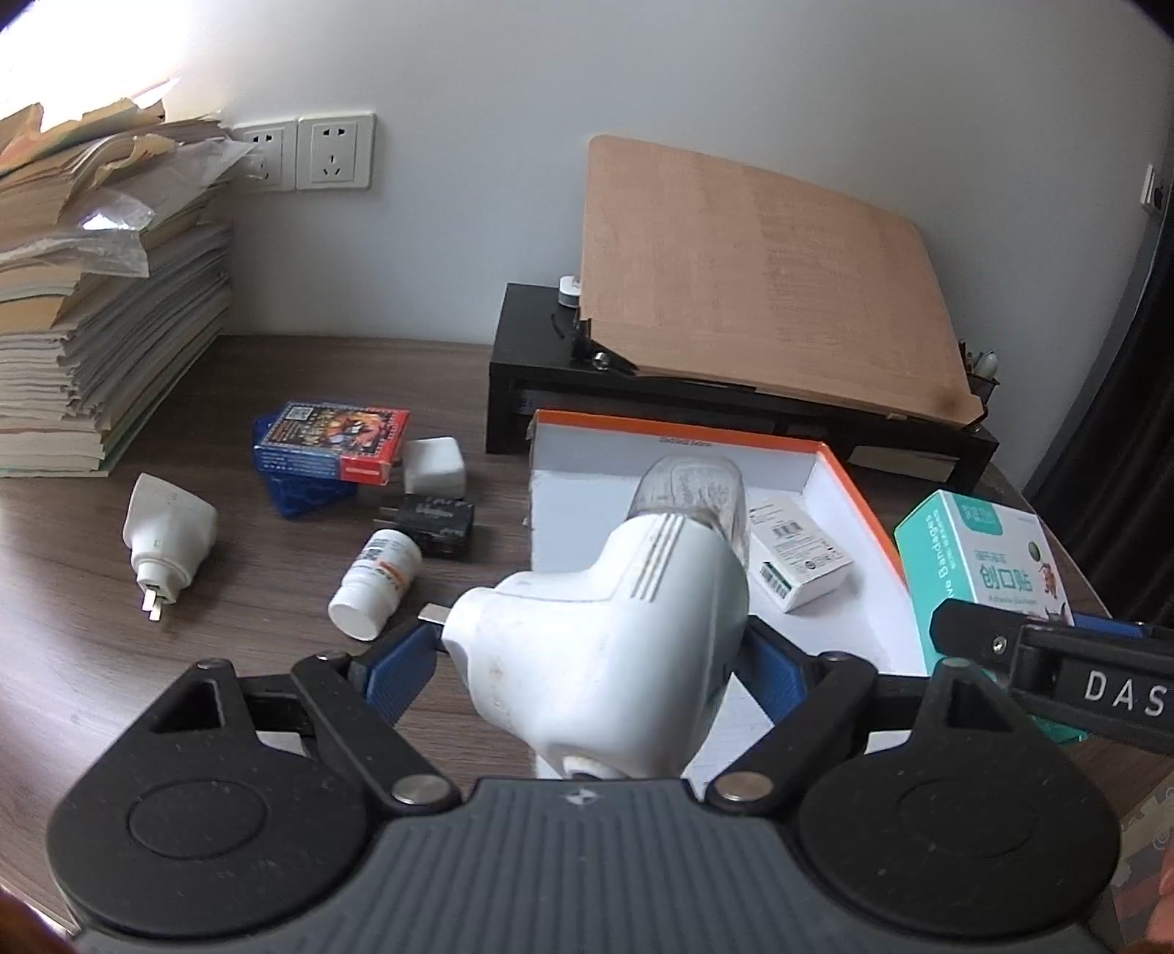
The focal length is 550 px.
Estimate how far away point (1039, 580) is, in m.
0.15
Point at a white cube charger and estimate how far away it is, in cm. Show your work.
Pixel: (434, 466)
Opposite edges: (403, 468), (465, 468)
Span in pixels = 465 - 403 = 62 px
True span ≈ 4.1 cm
Depth = focal length · true span / span in pixels = 550 · 4.1 / 62 = 36.4 cm
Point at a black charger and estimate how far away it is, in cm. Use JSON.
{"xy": [434, 517], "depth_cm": 31.4}
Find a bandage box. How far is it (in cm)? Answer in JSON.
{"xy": [984, 579], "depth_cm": 14.5}
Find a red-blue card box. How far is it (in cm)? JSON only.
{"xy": [330, 439], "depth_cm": 30.7}
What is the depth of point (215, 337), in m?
0.51
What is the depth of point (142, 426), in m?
0.36
